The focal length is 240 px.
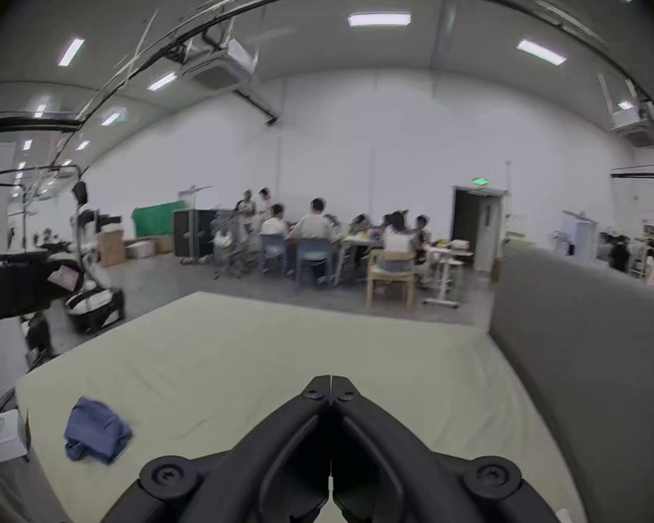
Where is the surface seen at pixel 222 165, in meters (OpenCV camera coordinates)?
(-3.281, -3.074, 6.656)

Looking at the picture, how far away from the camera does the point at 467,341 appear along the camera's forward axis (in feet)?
3.309

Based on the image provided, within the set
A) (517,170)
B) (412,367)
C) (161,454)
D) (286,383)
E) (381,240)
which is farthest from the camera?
(517,170)

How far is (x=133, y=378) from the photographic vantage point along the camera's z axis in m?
0.606

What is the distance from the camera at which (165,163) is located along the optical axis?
7148 mm

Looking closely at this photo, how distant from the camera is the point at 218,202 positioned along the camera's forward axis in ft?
22.597

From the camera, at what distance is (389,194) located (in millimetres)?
5695

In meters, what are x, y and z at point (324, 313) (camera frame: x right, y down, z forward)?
(-0.014, 0.304, 1.362)

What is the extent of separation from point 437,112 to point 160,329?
6.916 meters

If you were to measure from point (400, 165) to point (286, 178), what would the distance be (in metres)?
3.056

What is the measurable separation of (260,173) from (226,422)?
682.8cm

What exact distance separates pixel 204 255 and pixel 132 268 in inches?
80.71

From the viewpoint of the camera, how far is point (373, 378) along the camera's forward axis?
0.770 m

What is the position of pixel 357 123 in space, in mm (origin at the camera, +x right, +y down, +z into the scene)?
(778, -3654, 5554)

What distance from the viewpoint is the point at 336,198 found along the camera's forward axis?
6035mm

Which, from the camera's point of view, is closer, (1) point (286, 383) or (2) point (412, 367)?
(1) point (286, 383)

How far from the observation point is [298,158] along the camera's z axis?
6.093 metres

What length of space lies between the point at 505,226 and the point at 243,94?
709.9 cm

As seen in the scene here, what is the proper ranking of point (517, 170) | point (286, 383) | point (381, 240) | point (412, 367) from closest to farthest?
point (286, 383)
point (412, 367)
point (381, 240)
point (517, 170)

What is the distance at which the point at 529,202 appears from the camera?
4726 millimetres

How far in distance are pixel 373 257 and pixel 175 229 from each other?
469.4cm

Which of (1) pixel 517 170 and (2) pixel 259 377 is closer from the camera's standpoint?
(2) pixel 259 377

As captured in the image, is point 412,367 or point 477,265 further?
point 477,265
